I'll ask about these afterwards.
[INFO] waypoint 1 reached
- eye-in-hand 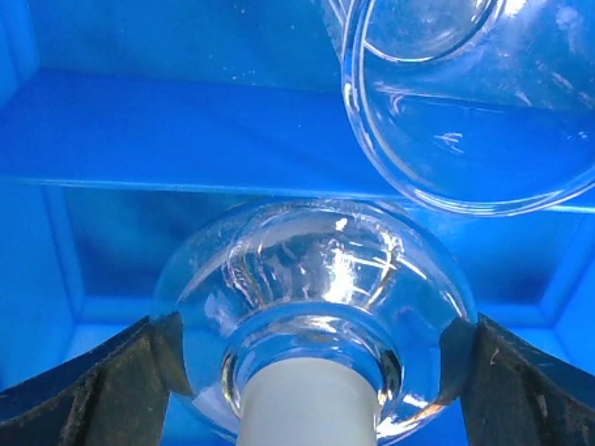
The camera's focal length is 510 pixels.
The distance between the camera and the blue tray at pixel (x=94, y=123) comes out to 0.119 m.
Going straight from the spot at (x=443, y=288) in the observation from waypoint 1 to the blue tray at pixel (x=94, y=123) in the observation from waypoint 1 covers 0.088 m.
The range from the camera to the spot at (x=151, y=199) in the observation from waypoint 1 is 0.165 m.
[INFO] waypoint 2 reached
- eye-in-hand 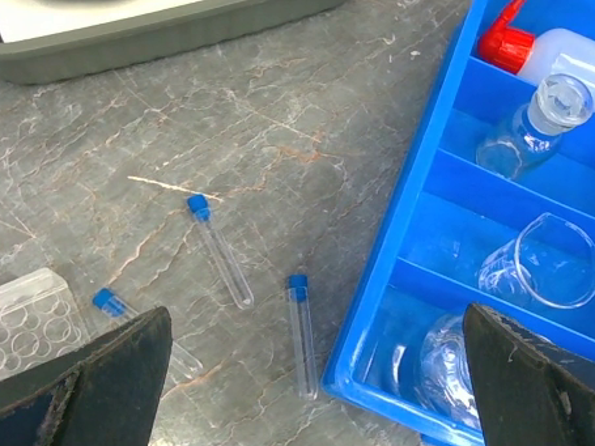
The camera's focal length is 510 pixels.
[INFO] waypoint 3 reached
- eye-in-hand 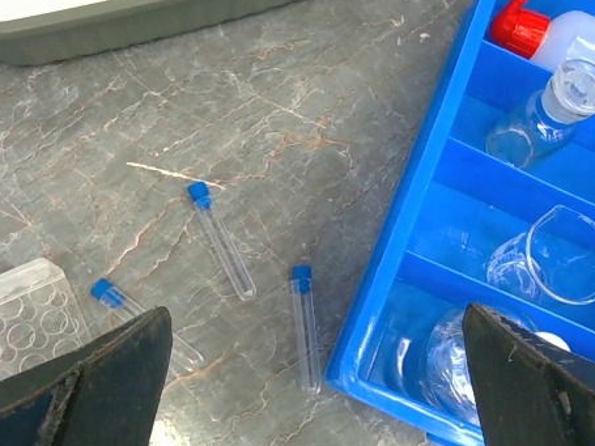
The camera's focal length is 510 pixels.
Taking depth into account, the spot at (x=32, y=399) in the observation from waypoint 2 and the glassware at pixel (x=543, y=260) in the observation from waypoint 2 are 0.371 m apart.
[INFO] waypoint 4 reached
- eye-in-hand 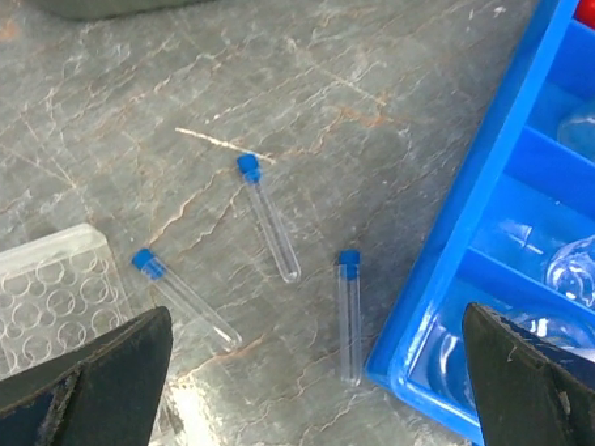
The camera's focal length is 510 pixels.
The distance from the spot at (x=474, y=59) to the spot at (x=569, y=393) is 0.339 m.
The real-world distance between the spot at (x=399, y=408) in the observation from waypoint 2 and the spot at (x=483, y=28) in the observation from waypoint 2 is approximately 0.318 m.
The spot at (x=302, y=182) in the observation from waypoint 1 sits 0.106 m from the camera.
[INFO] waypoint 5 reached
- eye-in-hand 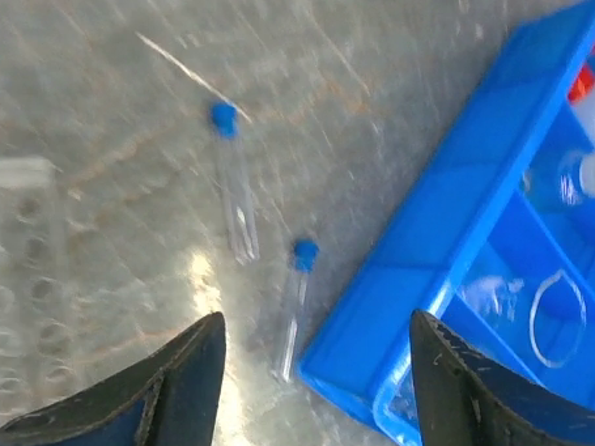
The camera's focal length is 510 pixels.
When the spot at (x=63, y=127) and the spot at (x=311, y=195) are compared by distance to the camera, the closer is the spot at (x=63, y=127).
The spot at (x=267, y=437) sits 0.296 m from the camera.
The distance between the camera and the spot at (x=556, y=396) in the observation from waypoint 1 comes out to 0.081 m.
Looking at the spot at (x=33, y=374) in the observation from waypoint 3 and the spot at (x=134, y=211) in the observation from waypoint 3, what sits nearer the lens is the spot at (x=33, y=374) in the observation from waypoint 3.
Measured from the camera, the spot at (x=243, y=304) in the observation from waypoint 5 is 0.292 m away.
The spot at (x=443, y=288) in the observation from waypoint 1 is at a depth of 0.117 m.
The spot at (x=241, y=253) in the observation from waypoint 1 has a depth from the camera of 0.115 m.
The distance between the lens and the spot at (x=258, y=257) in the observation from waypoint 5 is 0.297 m.
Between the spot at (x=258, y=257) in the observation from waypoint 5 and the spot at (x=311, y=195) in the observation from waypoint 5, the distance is 0.052 m.
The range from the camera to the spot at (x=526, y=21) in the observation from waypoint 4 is 0.388 m.
